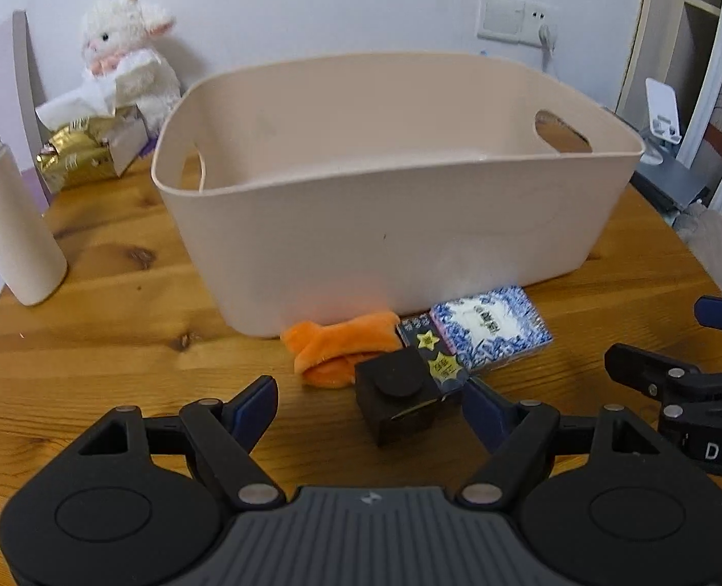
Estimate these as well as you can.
Find the depth of the surface at (126, 361). Use cm. A rough figure will do.
=> Judging by eye, the surface at (126, 361) is 22 centimeters from the camera.
Can you tell if the surface at (555, 426) is closer to the camera than the surface at (495, 373)? (Y/N)
=> Y
Depth reading at the surface at (229, 174) in cm? A rough figure will do.
=> The estimated depth of the surface at (229, 174) from the camera is 31 centimeters.
How far back from the lens is the surface at (400, 110) in cm? A rough figure will do.
=> The estimated depth of the surface at (400, 110) from the camera is 33 centimeters.
Give me the range from the camera to the surface at (170, 383). Use cm. A rough figure will do.
=> In camera coordinates, the surface at (170, 383) has a depth of 21 centimeters.
Is the surface at (553, 251) less than 30 centimeters out from the lens? (Y/N)
=> Y
What is the Euclidean distance between the surface at (126, 361) and the surface at (229, 174) in cm? A rough figure will do.
=> The distance of the surface at (126, 361) from the surface at (229, 174) is about 18 centimeters.
